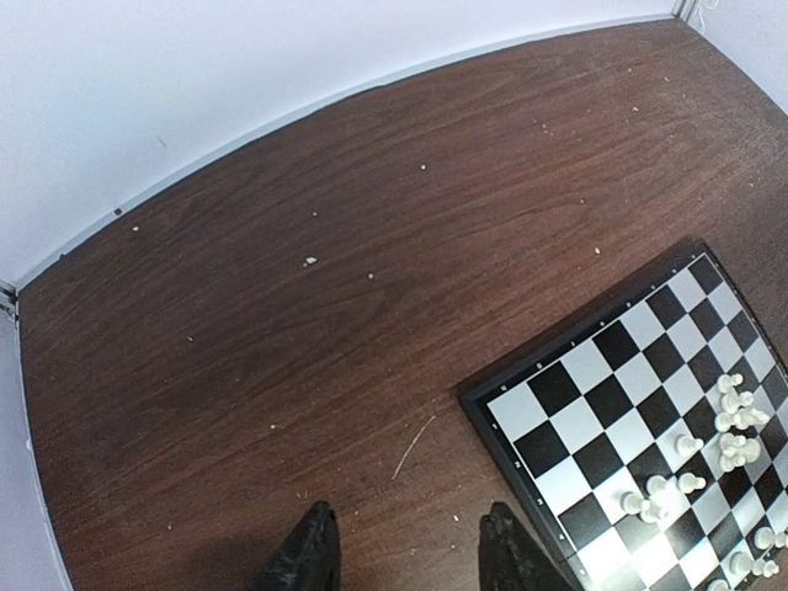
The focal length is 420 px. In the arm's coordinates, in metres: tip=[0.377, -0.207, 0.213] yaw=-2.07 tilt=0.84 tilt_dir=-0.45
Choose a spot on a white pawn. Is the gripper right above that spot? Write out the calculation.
White pawn: pixel (687, 443)
Spot straight below the gripper: (425, 493)
Gap right in the image ≈ 0.204 m
Gap up in the image ≈ 0.019 m
Image right, in the arm's axes = (cos(yaw), sin(yaw)) = (cos(-2.07), sin(-2.07)) = (-0.479, -0.878)
Image up, in the arm's axes = (-sin(yaw), cos(yaw)) = (0.878, -0.479)
Move = gap right * image right + gap up * image up = 0.204 * (-0.479, -0.878) + 0.019 * (0.878, -0.479) = (-0.081, -0.188) m
New position = tip + move = (0.377, -0.207) + (-0.081, -0.188) = (0.296, -0.395) m
Distance to move = sqrt((-0.081)^2 + (-0.188)^2) = 0.205 m
Lined up (within 0.02 m)? 0.205 >= 0.02, so no
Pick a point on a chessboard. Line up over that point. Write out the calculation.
Chessboard: pixel (584, 418)
Spot straight below the gripper: (425, 493)
Gap right in the image ≈ 0.115 m
Gap up in the image ≈ 0.048 m
Image right, in the arm's axes = (cos(yaw), sin(yaw)) = (cos(-2.07), sin(-2.07)) = (-0.479, -0.878)
Image up, in the arm's axes = (-sin(yaw), cos(yaw)) = (0.878, -0.479)
Move = gap right * image right + gap up * image up = 0.115 * (-0.479, -0.878) + 0.048 * (0.878, -0.479) = (-0.013, -0.124) m
New position = tip + move = (0.377, -0.207) + (-0.013, -0.124) = (0.364, -0.331) m
Distance to move = sqrt((-0.013)^2 + (-0.124)^2) = 0.125 m
Lined up already (within 0.02 m)? 0.125 >= 0.02, so no
